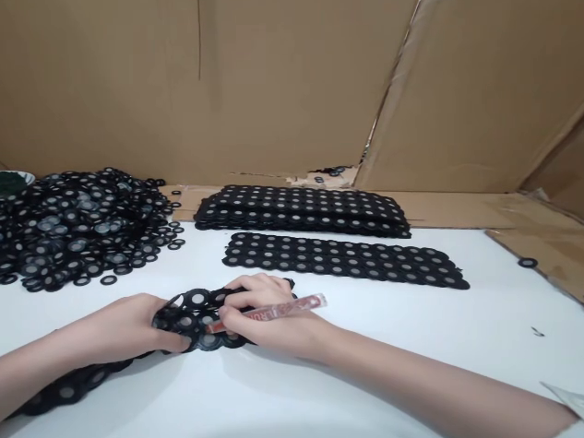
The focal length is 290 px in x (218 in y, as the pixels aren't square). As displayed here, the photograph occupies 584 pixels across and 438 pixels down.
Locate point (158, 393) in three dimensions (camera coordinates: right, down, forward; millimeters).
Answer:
(-105, 183, 201)

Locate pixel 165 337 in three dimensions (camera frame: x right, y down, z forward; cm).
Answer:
(-10.1, 12.6, 21.0)

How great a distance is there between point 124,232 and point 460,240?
501mm

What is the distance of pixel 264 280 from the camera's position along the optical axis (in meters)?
0.288

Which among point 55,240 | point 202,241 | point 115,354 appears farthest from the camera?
point 202,241

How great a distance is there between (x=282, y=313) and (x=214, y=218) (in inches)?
10.64

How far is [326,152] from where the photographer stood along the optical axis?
722mm

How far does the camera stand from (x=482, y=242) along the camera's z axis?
0.496 meters

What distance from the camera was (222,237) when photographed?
0.431 metres

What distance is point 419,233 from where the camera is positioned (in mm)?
508

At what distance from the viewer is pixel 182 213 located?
48.0 centimetres

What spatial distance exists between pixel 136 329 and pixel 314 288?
209 mm

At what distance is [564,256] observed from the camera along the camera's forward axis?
18.64 inches

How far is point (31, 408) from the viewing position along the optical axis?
17.1 cm

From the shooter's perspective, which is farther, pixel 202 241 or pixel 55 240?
pixel 202 241

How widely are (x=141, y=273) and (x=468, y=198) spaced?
2.117 ft

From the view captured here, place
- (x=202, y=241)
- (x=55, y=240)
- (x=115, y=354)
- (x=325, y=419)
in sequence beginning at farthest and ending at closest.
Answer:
(x=202, y=241) > (x=55, y=240) > (x=325, y=419) > (x=115, y=354)

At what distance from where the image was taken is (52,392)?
0.583 feet

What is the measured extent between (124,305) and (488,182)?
0.720 m

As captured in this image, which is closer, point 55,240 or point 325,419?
point 325,419

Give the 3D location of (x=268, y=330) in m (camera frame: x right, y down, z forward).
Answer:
(-0.019, 0.116, 0.220)

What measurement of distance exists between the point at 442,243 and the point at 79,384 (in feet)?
1.636

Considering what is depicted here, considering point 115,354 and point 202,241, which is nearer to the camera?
point 115,354
